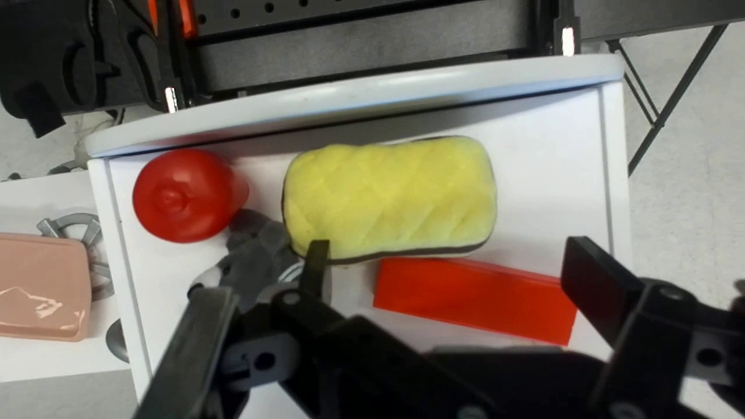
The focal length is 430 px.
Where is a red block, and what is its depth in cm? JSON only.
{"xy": [474, 299], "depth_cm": 19.7}
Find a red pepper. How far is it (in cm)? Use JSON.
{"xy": [180, 194], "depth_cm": 16.7}
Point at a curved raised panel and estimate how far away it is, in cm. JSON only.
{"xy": [361, 104], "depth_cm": 15.5}
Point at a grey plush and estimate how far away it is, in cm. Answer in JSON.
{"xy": [253, 255], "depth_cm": 16.6}
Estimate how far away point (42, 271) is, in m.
0.59
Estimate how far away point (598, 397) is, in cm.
7.3
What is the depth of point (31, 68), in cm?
33.6
